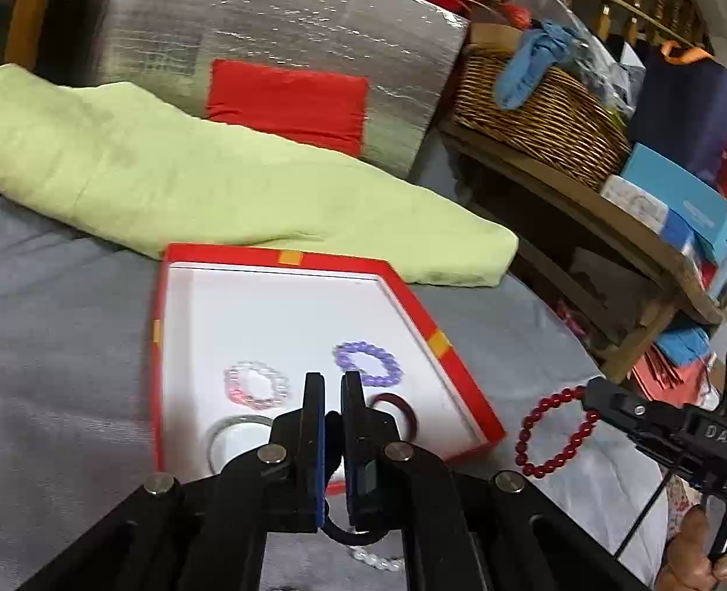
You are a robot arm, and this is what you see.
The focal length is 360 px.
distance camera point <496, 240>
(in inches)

22 inches

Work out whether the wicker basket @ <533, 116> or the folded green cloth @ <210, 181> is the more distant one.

the wicker basket

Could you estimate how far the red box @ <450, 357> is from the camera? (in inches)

14 inches

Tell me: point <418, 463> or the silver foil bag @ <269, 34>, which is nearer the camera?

point <418, 463>

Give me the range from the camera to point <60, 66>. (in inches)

20 inches

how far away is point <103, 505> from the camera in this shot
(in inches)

6 inches

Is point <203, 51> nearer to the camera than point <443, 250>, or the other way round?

point <443, 250>

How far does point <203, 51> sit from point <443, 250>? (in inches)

30 inches

